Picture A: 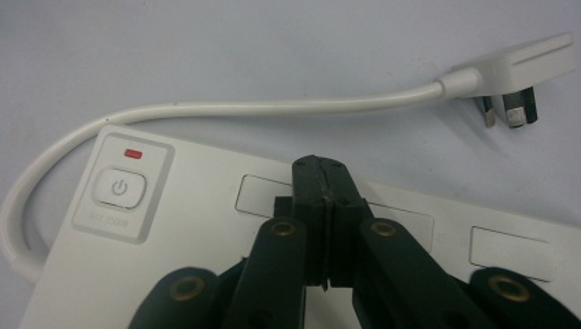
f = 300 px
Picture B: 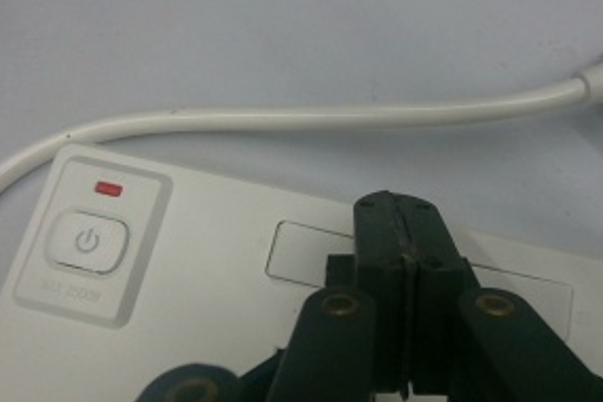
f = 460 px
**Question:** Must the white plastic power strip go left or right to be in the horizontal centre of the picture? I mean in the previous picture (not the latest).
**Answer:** right

